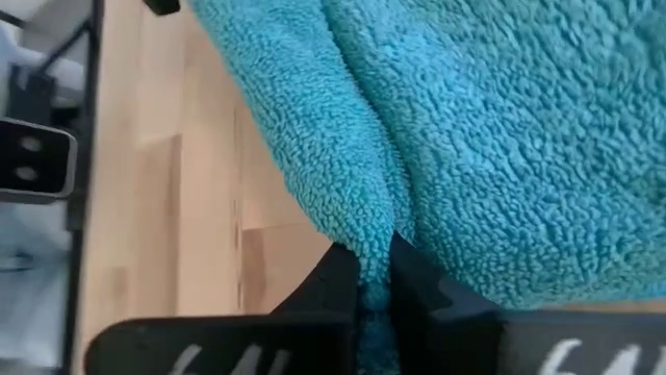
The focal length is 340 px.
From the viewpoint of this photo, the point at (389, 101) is 114 mm away.
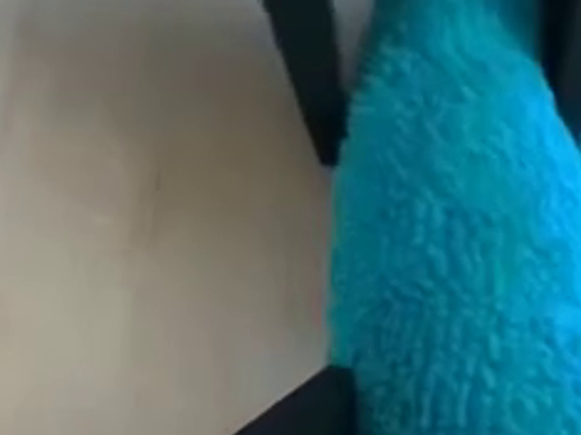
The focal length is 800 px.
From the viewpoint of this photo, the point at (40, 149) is 146 mm away.
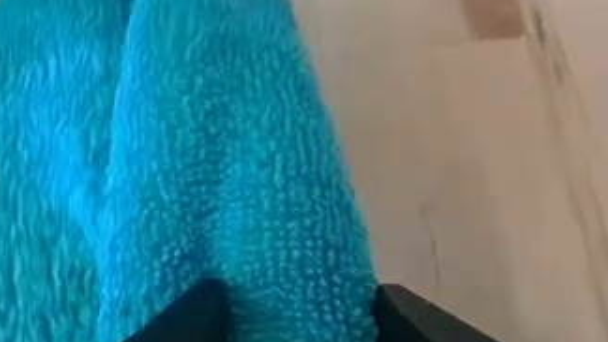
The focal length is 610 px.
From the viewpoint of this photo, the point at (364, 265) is 110 mm away.
